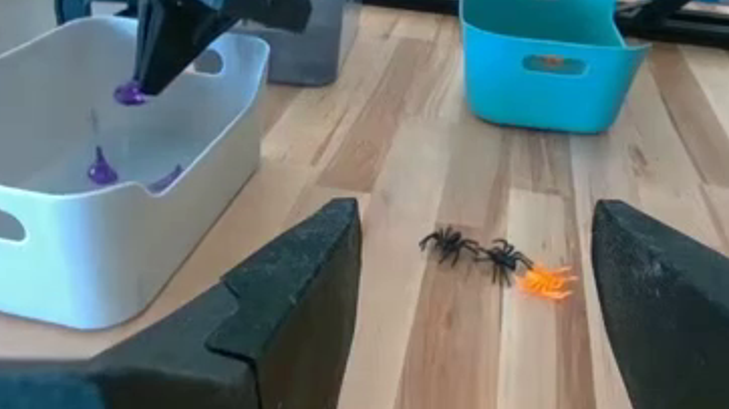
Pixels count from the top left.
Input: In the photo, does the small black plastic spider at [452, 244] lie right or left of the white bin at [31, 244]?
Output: right
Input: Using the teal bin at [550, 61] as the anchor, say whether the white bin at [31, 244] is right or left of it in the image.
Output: left
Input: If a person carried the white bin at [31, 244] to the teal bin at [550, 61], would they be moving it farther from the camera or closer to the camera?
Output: farther
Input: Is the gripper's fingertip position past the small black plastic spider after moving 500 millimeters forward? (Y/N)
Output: Y
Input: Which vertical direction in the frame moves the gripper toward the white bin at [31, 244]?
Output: down
